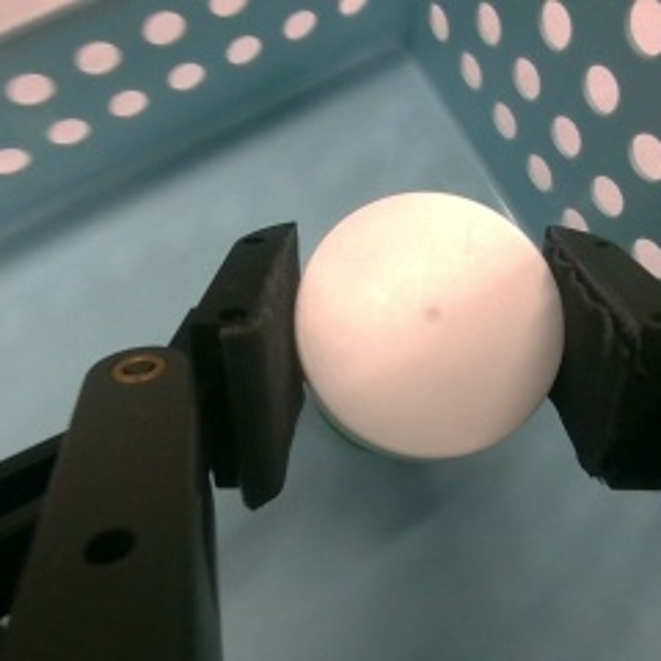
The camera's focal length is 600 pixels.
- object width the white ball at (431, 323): 39 mm
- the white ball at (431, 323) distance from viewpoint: 80 mm
